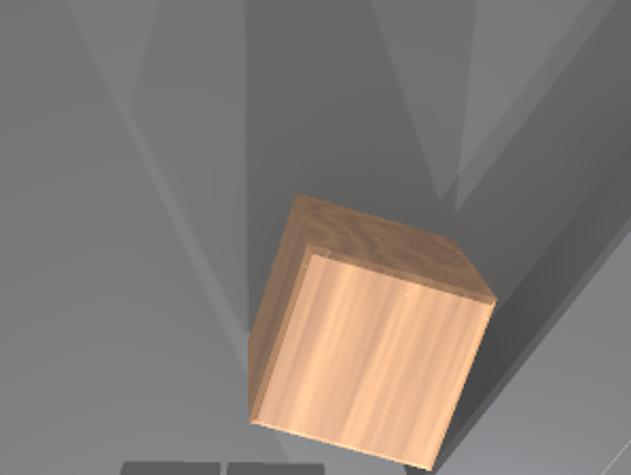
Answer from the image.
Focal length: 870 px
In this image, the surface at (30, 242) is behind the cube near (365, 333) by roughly 32 mm.
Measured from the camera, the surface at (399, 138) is 220 mm away.
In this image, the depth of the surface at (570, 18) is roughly 214 mm.
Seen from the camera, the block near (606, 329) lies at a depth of 213 mm.
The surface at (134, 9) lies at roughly 204 mm from the camera.
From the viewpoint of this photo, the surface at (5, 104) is 209 mm away.
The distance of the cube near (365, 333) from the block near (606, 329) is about 63 mm.
